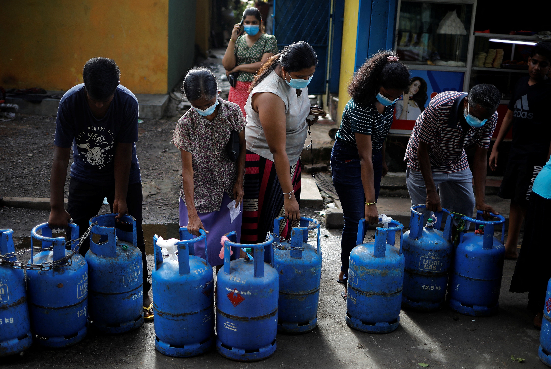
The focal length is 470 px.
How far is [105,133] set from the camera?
2943mm

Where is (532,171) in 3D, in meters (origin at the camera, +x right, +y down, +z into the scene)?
(2.26, -0.11, 4.14)

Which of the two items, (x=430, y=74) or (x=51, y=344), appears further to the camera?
(x=430, y=74)

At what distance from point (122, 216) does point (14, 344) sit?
0.94 meters

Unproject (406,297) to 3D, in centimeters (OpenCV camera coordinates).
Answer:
(96, 83, 346)

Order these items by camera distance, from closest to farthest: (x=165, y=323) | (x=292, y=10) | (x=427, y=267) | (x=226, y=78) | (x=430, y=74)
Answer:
(x=165, y=323)
(x=427, y=267)
(x=430, y=74)
(x=292, y=10)
(x=226, y=78)

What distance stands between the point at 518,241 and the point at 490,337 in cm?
213

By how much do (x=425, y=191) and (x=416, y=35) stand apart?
286cm

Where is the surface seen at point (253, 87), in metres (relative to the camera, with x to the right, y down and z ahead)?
(-0.14, -0.64, 3.11)

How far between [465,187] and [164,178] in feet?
12.5

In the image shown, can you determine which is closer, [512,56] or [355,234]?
[355,234]

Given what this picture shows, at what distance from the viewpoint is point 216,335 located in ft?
9.43

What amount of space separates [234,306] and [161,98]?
22.1 ft

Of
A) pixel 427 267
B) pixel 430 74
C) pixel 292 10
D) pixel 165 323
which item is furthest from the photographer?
pixel 292 10

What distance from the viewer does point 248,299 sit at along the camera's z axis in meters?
2.65

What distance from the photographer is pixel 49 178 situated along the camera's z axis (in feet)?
19.2

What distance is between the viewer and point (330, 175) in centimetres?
646

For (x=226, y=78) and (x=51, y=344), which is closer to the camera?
(x=51, y=344)

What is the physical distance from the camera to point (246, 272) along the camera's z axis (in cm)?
270

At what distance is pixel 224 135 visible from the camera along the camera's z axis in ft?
9.74

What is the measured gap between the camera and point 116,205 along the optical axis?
3.05 metres

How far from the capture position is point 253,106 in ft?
9.96

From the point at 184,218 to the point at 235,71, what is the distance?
3.40 m
